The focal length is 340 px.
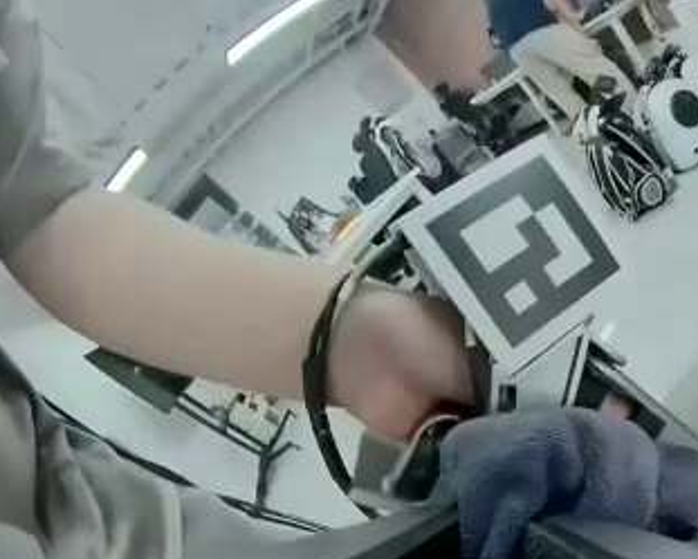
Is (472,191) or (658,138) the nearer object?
(472,191)

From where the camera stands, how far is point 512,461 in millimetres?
78

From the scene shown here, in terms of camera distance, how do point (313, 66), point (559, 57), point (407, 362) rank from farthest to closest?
point (313, 66) → point (559, 57) → point (407, 362)

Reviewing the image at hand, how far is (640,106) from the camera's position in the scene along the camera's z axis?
110.6 cm

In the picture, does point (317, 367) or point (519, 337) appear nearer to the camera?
point (519, 337)

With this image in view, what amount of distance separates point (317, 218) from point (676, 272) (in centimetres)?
242.1

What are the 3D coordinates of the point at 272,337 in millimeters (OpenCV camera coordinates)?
(-36, 26, 165)

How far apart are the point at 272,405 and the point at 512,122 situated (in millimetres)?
4084

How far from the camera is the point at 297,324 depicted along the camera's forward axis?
160 millimetres

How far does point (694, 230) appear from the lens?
2.712 ft

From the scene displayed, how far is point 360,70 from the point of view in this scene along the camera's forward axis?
16.789 feet

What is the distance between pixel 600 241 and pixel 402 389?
98 mm

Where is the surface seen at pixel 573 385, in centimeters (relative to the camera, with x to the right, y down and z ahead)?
(7.5, 3.5, 9.5)

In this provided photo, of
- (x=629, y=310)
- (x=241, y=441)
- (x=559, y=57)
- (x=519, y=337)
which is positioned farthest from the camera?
(x=241, y=441)

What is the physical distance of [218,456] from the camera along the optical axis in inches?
131.93

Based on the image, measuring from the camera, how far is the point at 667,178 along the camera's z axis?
997 millimetres

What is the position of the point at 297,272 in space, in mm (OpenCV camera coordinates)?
(-24, -3, 167)

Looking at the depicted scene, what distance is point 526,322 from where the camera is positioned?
3.89 inches

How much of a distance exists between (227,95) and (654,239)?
479.5 cm

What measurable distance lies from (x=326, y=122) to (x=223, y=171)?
62.51 inches

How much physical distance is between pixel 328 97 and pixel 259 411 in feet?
14.145

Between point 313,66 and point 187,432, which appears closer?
point 187,432

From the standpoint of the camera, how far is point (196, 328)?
0.591 ft
